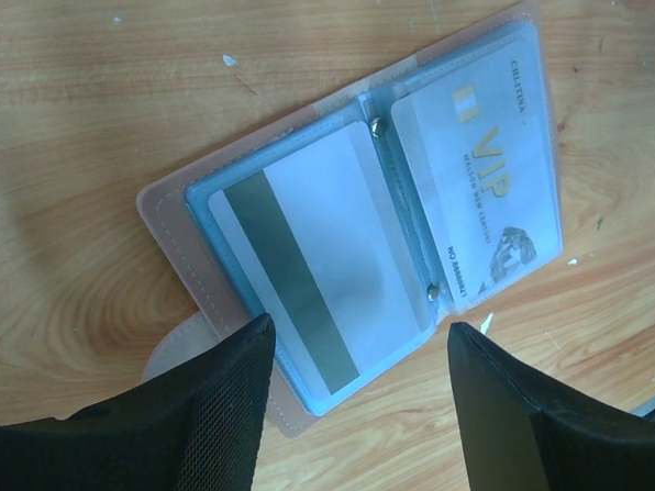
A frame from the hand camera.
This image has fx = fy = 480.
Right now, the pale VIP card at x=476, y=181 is 7 cm from the gripper tips.
